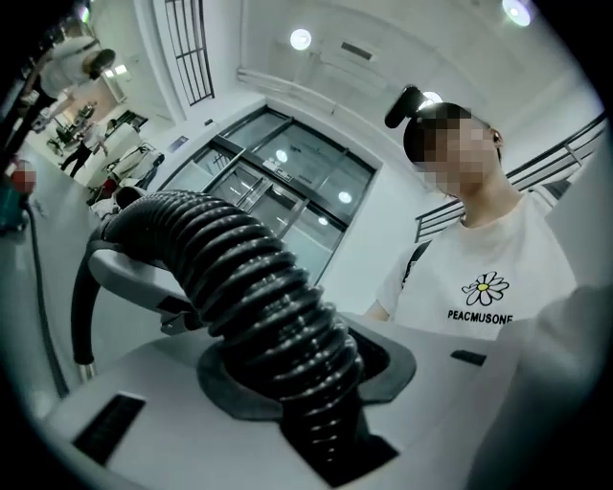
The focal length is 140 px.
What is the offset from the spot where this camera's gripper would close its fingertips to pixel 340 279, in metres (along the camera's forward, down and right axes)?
(2.168, 0.541, 0.555)

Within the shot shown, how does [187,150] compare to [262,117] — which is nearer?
[187,150]

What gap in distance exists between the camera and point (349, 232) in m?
2.625

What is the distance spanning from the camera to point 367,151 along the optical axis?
3.209 meters

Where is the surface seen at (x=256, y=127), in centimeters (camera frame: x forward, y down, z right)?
(312.5, -304.8, -130.0)

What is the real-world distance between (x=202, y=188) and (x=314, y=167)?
8.085ft

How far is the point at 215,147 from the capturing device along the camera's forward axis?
8.855 ft

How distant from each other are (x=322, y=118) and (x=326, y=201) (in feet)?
7.920

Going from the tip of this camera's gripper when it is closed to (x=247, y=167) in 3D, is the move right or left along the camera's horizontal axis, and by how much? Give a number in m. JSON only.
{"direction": "left", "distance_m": 1.199}

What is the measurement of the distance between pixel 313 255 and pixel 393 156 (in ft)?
10.962

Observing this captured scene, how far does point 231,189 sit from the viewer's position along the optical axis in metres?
2.533

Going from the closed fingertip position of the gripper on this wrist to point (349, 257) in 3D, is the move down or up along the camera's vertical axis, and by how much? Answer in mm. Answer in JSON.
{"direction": "down", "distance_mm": 195}

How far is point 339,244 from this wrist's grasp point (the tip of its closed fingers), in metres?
2.638

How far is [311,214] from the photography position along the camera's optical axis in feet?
9.208

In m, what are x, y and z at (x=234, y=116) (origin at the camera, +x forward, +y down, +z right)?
(2.654, -3.105, -1.741)

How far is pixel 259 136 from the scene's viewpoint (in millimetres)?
3059

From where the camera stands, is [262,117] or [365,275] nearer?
[365,275]

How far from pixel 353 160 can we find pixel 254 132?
8.884ft

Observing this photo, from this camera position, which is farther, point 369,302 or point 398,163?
point 398,163

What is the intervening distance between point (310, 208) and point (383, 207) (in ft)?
5.046

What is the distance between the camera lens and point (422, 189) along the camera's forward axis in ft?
10.775

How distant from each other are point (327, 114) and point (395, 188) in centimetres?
257.4

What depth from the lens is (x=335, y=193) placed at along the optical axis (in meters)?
3.125

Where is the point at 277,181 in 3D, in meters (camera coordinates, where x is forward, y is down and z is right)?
(2.739, -1.236, -0.565)

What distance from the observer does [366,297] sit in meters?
2.282
